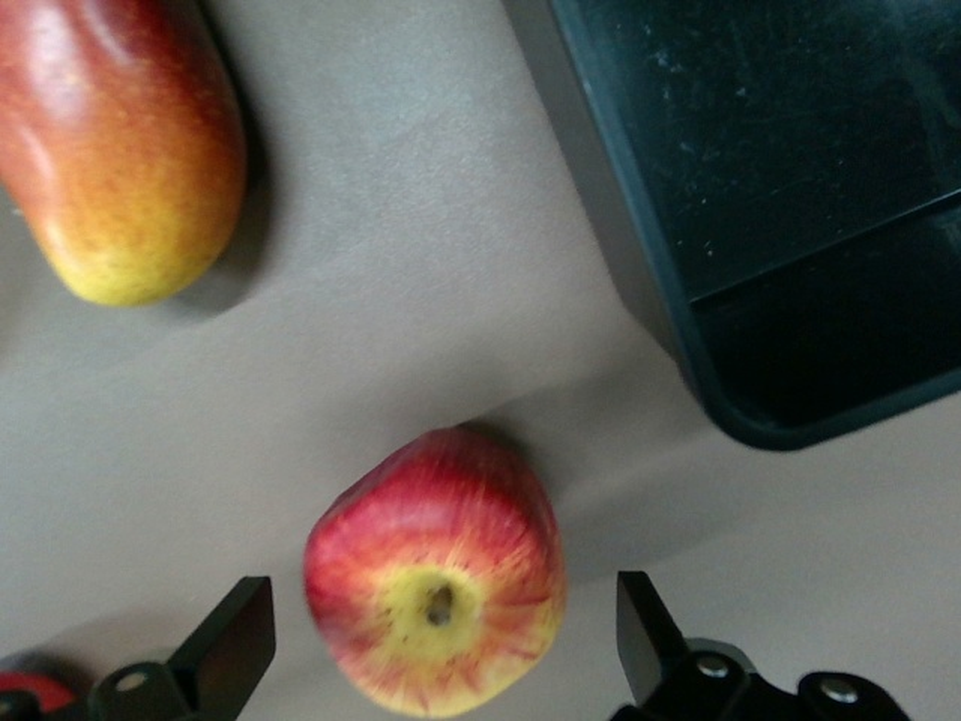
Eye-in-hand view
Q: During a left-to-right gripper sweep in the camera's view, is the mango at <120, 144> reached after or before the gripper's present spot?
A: before
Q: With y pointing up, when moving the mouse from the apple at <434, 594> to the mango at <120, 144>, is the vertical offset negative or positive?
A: positive
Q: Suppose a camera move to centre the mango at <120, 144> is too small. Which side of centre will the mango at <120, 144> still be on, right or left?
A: left
